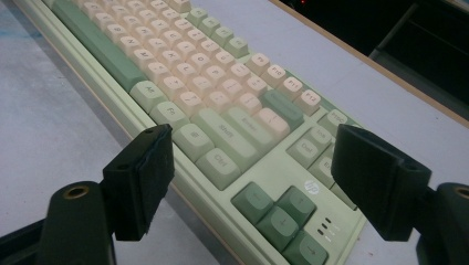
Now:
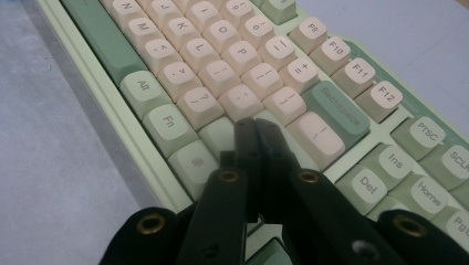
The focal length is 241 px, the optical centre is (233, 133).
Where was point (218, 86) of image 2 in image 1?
[201, 91]
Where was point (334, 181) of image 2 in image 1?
[287, 148]
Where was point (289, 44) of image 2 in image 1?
[246, 68]
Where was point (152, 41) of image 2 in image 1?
[152, 63]
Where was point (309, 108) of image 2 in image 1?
[263, 105]
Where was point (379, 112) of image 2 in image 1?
[308, 107]
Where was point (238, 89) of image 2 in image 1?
[216, 94]
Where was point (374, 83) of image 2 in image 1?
[302, 92]
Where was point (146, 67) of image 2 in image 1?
[148, 80]
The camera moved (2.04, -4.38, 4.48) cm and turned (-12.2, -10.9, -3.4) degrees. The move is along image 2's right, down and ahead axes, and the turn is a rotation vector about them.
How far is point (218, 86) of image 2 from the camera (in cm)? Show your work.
Match in image 1: (201, 91)
Lens distortion: small
Corrected for the turn = (201, 91) rotated by (12.2, 10.9, 3.4) degrees = (251, 35)
Parallax in y = 35 - 86 = -51 px
Pixels from centre = 35 - 133 = -98 px
Depth = (focal length * move down - pixels from centre * move ahead) / parallax = (241 * (-4.38) - (-98) * 4.48) / (-51) = (-1055.58 - (-439.04)) / (-51) = -616.54 / (-51) = 12.1 cm
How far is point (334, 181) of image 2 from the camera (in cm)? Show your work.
Match in image 1: (287, 148)
Lens distortion: small
Corrected for the turn = (287, 148) rotated by (12.2, 10.9, 3.4) degrees = (339, 100)
Parallax in y = 100 - 181 = -81 px
Pixels from centre = 100 - 133 = -33 px
Depth = (focal length * move down - pixels from centre * move ahead) / parallax = (241 * (-4.38) - (-33) * 4.48) / (-81) = (-1055.58 - (-147.84)) / (-81) = -907.74 / (-81) = 11.2 cm
